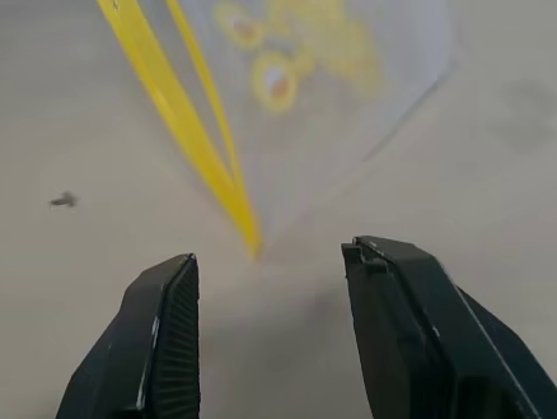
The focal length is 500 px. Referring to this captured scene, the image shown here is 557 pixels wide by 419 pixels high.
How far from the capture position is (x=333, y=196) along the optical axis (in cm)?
15.8

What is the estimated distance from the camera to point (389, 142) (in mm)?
180

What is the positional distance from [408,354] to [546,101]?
7.17 inches

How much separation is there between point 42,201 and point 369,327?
0.345ft

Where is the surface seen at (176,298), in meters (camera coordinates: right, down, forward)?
(-0.016, 0.014, 0.078)

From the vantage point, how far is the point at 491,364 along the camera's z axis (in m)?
0.06

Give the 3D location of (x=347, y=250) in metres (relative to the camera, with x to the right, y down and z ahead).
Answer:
(0.013, 0.008, 0.095)

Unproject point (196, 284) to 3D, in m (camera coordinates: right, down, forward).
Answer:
(-0.015, 0.014, 0.091)

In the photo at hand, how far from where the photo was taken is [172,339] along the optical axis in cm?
7.2

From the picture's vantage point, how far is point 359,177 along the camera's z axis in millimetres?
166

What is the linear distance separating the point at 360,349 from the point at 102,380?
0.04m

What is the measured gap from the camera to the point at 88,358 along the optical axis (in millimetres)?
65

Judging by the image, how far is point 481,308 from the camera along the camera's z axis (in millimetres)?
71

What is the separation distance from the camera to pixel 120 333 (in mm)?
69

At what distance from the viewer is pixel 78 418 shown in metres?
0.06

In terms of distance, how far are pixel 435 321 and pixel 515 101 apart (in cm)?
16.9
